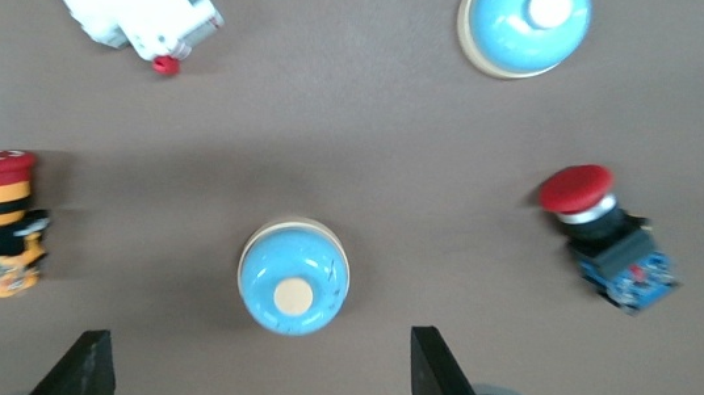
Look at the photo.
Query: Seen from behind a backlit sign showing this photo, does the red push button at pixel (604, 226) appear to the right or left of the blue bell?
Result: left
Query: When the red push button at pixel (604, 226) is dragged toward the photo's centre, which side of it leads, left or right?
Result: left
